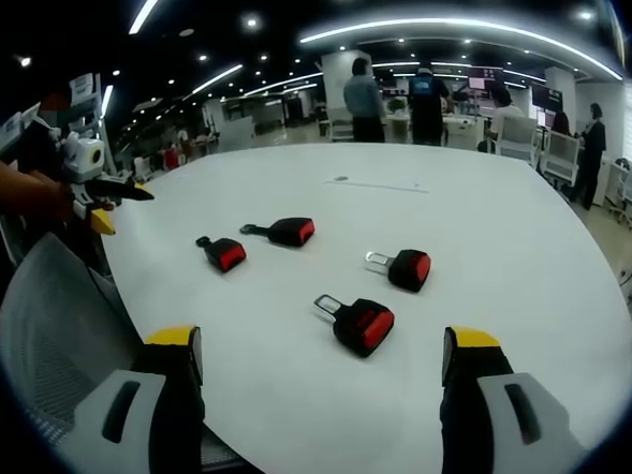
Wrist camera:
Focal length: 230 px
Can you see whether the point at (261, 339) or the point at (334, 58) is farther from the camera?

the point at (334, 58)

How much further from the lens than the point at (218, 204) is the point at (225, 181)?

about 20.8 centimetres

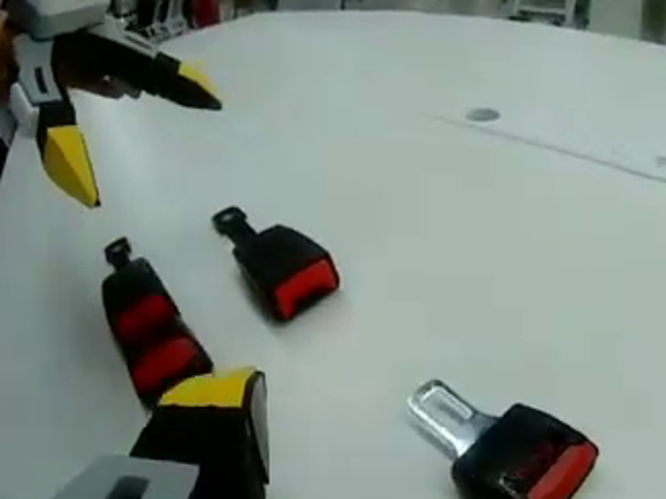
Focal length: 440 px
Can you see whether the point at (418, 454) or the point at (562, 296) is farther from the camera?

the point at (562, 296)

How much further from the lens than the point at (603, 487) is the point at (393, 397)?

about 7.4 centimetres

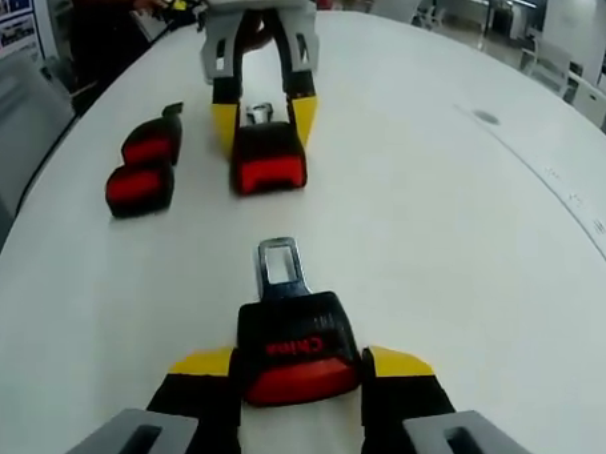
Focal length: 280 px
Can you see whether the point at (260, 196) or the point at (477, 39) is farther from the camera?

the point at (477, 39)

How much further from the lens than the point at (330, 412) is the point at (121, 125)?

about 20.7 centimetres

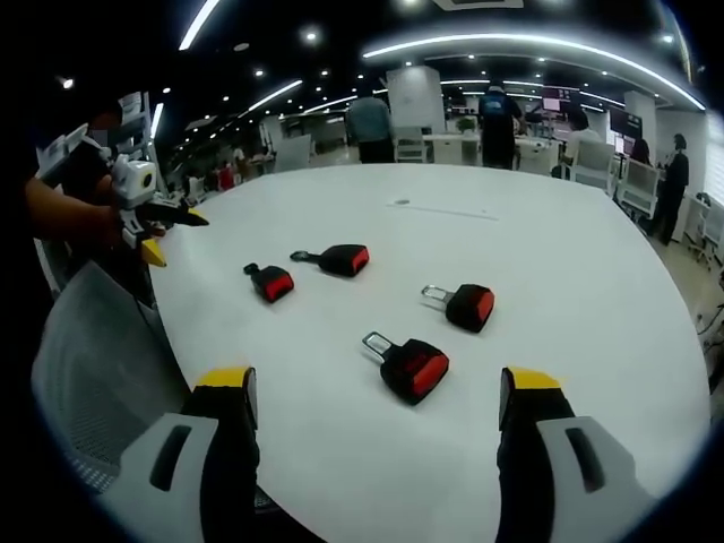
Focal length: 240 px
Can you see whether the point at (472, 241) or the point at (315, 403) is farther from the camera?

the point at (472, 241)

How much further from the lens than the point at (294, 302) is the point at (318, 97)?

about 412.2 centimetres

